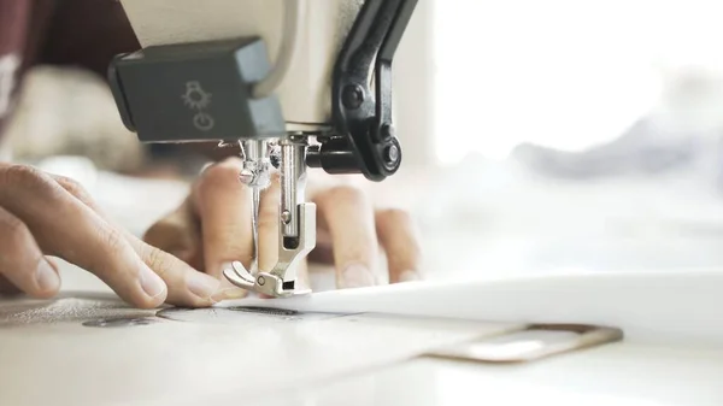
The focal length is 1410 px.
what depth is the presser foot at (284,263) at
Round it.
44 cm
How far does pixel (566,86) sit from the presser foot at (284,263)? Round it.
21 cm
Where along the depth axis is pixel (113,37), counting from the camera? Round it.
64 cm
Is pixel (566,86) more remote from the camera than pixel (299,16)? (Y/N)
Y
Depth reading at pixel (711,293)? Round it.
41 cm
